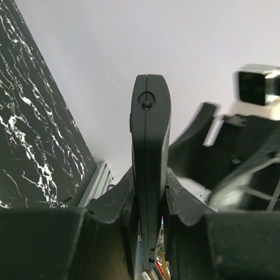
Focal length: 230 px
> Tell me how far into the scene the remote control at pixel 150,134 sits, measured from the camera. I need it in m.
Around 0.073 m.
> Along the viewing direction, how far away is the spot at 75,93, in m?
Around 0.729 m.
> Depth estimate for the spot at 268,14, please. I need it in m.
Around 0.618 m.
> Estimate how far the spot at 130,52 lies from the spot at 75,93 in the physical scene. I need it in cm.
Around 21.3 cm.
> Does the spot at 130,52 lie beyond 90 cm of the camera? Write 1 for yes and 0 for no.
0
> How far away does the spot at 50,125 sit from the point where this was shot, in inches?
Around 21.6 in.
